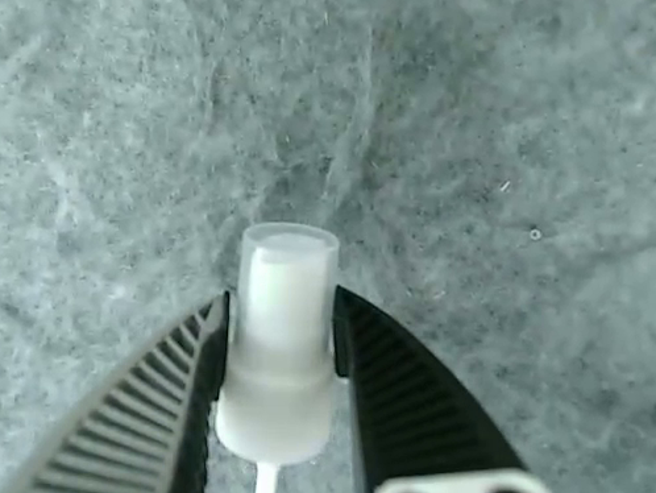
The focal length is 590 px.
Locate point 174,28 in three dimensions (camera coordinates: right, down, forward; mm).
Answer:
(-41, -59, 159)

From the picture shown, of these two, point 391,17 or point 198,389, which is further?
point 391,17

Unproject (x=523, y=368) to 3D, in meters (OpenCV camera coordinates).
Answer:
(0.053, 0.033, 0.163)

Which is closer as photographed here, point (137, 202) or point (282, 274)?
point (282, 274)

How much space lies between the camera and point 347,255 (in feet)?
0.531

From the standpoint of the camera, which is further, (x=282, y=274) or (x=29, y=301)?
(x=29, y=301)

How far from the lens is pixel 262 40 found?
0.158 m

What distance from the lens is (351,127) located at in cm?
15.9

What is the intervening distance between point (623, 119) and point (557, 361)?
0.215ft

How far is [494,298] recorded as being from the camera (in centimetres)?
16.2

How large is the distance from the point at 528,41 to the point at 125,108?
0.108 m

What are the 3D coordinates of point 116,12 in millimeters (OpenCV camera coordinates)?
(-57, -63, 160)

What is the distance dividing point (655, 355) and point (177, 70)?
149 millimetres

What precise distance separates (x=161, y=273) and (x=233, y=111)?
4.9 centimetres

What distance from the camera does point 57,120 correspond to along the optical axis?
0.534 feet

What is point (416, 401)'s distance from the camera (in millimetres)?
97

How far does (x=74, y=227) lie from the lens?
165 mm

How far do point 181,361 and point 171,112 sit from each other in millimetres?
81

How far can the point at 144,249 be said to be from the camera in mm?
164

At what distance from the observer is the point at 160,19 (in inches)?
6.27
